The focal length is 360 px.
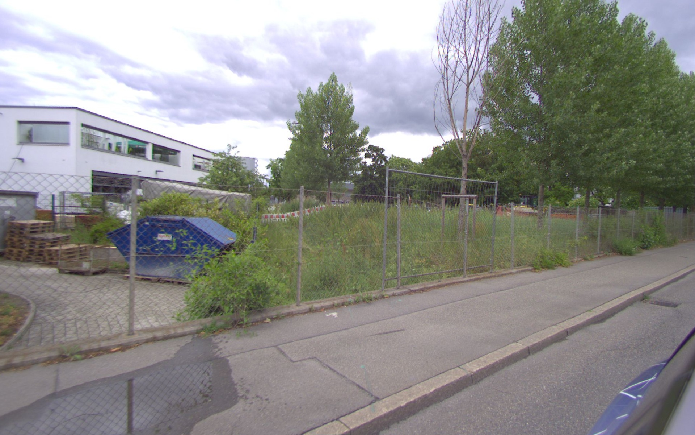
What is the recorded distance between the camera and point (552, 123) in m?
12.0

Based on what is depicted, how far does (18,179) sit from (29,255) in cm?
1286

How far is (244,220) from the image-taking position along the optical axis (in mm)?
14868

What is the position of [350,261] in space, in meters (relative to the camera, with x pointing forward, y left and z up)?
(10.48, -0.21, -1.36)

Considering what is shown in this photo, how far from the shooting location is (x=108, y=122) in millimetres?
25287

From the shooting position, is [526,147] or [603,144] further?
[526,147]

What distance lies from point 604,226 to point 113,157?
29.3 metres

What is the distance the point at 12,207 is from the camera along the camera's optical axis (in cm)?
1433

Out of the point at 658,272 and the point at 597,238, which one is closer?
the point at 658,272

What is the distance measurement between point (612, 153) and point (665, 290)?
565 cm

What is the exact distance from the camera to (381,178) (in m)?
64.2

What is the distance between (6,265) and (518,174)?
20.4 meters

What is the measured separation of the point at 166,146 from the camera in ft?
108

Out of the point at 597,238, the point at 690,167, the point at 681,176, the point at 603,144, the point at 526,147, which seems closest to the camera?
the point at 603,144

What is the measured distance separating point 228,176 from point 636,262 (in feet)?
67.0

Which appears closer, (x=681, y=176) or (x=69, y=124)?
(x=681, y=176)

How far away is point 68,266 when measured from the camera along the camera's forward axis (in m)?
12.6

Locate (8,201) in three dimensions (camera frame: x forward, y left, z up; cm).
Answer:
(1418, 1322, 45)

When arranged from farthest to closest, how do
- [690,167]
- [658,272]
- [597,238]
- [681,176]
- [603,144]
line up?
[690,167]
[681,176]
[597,238]
[603,144]
[658,272]

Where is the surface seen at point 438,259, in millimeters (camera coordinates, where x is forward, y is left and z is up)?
(10213, -2728, -1267)

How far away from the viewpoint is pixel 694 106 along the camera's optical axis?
60.4 ft

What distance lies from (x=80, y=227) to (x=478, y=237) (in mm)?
17014

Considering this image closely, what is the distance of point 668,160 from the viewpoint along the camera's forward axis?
18.0 m
